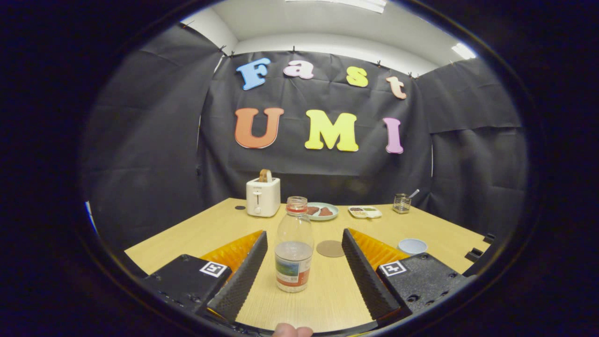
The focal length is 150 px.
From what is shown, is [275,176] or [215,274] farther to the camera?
[275,176]

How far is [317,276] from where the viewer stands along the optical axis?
27.8cm

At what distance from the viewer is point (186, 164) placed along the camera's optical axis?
0.716 m

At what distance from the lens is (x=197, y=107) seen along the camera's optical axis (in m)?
0.728

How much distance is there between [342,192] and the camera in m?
0.909

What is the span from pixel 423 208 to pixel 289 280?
1283 mm

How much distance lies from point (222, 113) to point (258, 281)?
1.032 meters

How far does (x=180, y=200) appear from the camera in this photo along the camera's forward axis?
66.6 centimetres

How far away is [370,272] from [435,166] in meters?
1.350

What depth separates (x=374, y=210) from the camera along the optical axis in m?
0.698

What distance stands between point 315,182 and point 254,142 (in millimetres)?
453

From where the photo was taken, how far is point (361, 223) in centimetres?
58.2

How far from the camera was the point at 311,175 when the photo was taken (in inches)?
34.96

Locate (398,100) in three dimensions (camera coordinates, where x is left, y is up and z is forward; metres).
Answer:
(-0.783, 0.711, 0.963)

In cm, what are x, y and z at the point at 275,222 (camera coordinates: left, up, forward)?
(11.3, -21.7, 56.9)

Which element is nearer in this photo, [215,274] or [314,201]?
[215,274]
